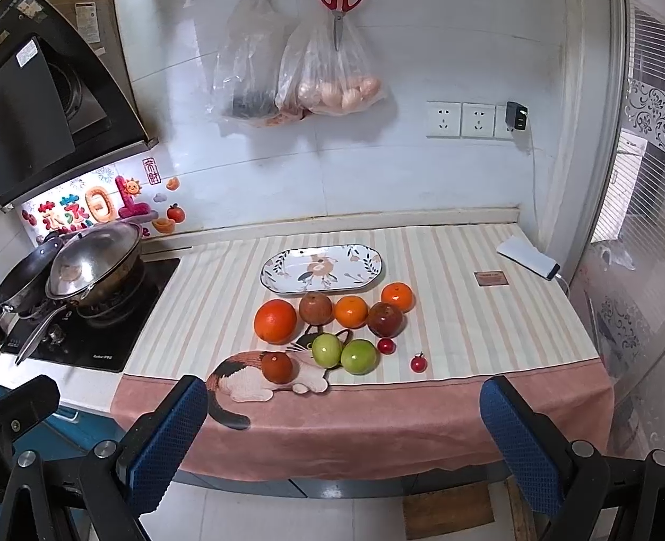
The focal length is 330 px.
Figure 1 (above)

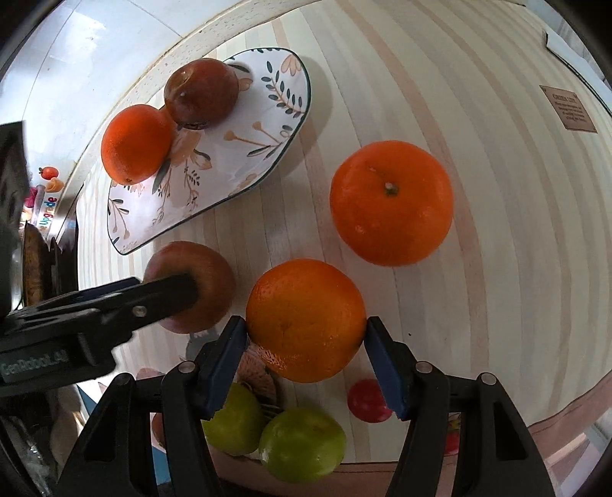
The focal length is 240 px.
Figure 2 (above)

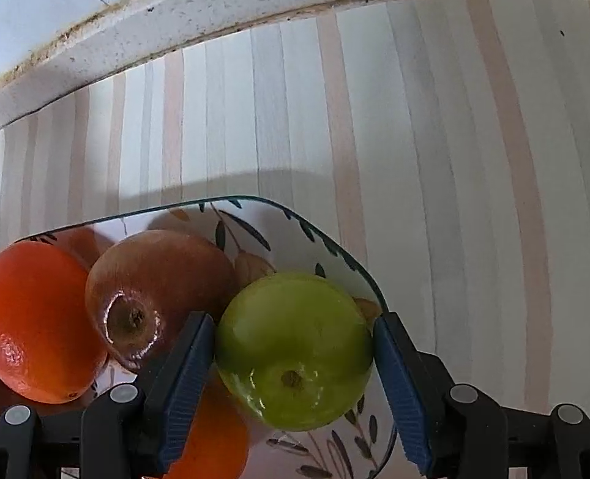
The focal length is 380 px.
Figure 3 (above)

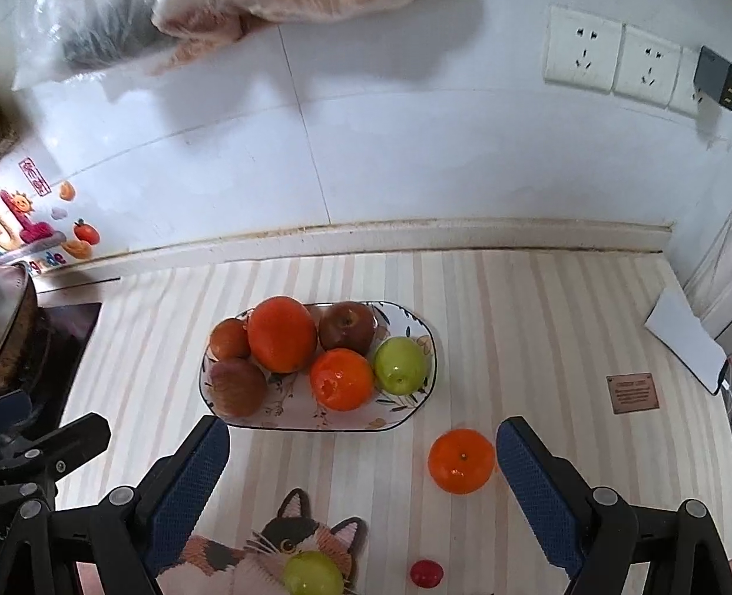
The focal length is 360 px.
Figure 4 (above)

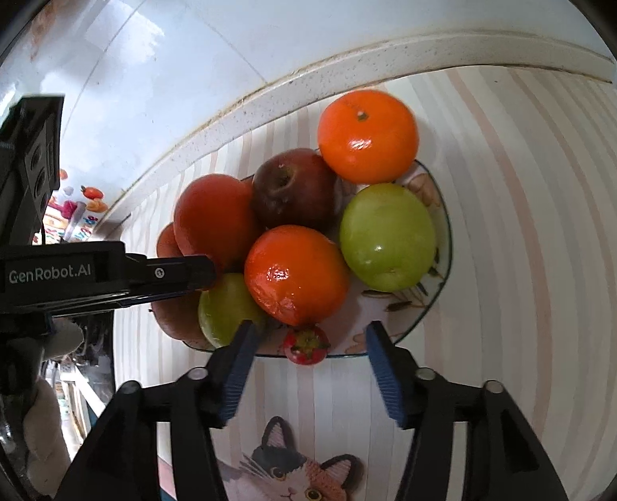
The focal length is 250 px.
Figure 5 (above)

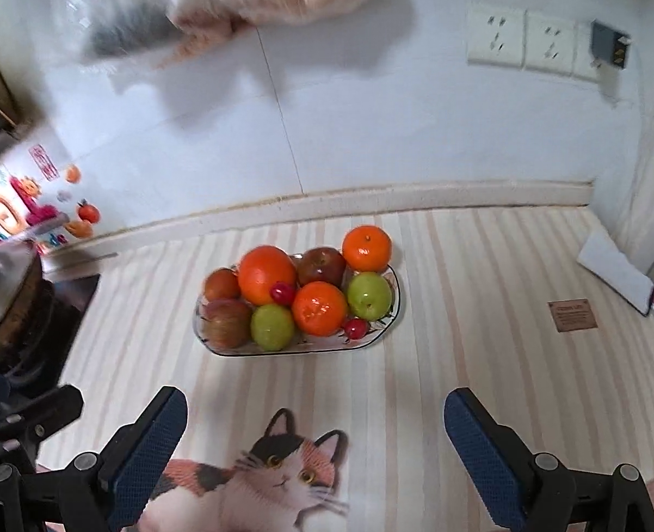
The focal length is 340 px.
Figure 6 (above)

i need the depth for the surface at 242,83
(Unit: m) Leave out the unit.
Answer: 0.403
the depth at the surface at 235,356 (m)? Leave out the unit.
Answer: 0.415
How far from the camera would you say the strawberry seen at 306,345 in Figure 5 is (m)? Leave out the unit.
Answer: 0.121
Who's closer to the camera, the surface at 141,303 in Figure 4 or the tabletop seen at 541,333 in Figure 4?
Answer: tabletop seen at 541,333 in Figure 4
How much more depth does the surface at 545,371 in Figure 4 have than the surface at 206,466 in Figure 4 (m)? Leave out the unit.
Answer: 0.286
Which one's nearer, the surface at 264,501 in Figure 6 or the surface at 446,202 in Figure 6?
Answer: surface at 264,501 in Figure 6
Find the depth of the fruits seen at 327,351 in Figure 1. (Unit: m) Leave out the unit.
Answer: 0.540
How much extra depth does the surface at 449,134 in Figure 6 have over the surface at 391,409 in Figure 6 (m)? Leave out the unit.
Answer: 0.118
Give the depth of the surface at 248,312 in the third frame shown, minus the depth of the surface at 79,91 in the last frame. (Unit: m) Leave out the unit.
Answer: -0.261
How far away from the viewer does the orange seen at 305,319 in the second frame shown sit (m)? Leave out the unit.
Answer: 0.097
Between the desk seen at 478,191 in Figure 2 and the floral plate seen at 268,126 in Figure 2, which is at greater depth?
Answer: floral plate
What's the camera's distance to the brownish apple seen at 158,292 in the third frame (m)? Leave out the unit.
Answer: 0.124
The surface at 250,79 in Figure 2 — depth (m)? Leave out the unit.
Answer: 0.164
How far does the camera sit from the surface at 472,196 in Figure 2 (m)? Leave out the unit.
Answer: 0.114
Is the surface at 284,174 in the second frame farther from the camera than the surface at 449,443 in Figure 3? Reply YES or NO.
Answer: YES
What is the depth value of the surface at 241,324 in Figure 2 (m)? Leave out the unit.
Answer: 0.107
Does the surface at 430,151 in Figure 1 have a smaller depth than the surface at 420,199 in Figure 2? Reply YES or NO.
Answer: NO
